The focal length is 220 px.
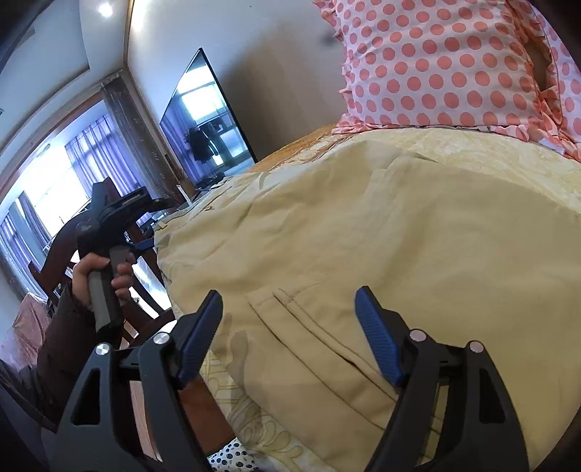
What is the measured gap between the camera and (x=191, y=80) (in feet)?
2.507

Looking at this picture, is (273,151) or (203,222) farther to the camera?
(273,151)

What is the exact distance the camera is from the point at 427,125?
31.1cm

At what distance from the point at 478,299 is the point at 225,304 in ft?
0.520

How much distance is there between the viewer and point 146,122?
7.626 ft

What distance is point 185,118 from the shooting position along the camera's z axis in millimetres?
1056

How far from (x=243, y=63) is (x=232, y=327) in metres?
0.989

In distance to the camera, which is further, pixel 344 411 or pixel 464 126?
pixel 464 126

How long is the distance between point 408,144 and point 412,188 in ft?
0.552

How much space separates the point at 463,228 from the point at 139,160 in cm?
337.0

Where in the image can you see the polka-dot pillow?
(436, 65)

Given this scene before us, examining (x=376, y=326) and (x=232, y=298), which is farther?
(x=232, y=298)

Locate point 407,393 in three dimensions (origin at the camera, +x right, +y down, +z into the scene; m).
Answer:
(0.035, 0.047, 0.048)

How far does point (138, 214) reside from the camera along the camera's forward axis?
25.9 centimetres

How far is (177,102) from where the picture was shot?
1.007 m

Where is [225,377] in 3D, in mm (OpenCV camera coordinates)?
(-40, 86, 113)

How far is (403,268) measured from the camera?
0.119 m

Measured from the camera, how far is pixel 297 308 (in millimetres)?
126

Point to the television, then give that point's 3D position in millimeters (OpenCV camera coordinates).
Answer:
(207,113), at (-373, -560, 846)
